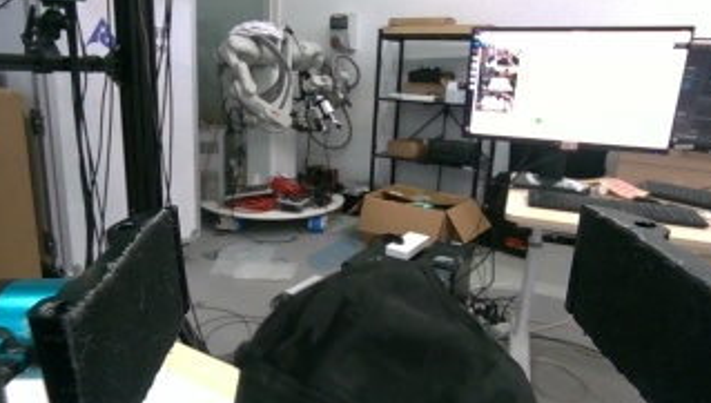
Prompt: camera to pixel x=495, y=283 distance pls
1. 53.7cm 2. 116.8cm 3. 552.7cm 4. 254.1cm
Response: 4

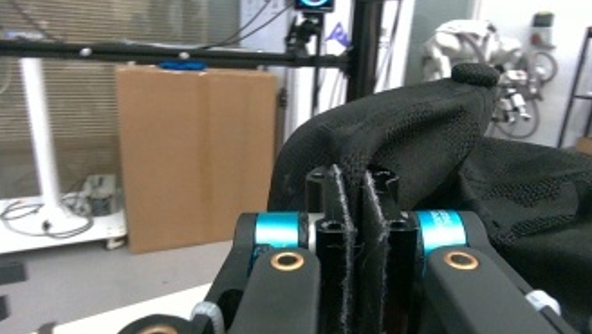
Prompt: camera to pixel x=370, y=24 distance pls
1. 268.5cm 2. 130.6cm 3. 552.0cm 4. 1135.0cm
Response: 2

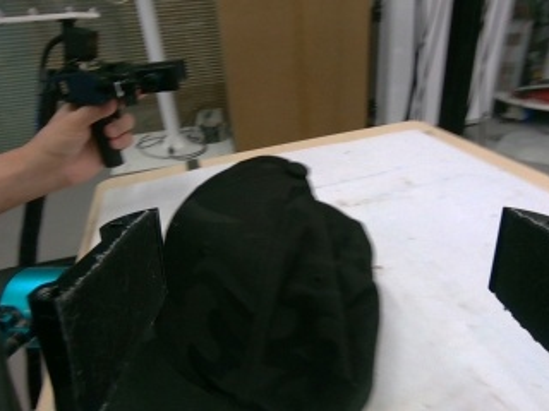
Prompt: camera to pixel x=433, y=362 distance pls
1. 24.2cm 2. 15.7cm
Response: 1

